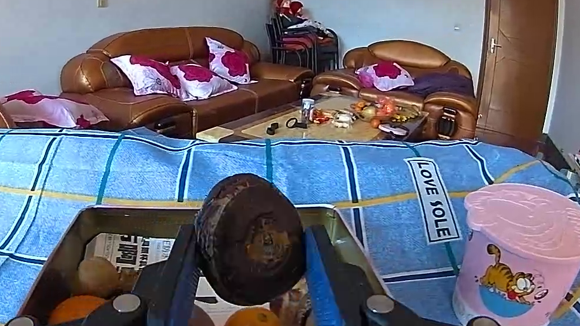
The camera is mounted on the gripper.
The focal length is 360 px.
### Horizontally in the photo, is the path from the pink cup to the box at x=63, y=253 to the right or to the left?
left

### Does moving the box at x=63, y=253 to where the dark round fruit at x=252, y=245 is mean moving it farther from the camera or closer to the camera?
closer

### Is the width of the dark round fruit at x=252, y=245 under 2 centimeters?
Nope

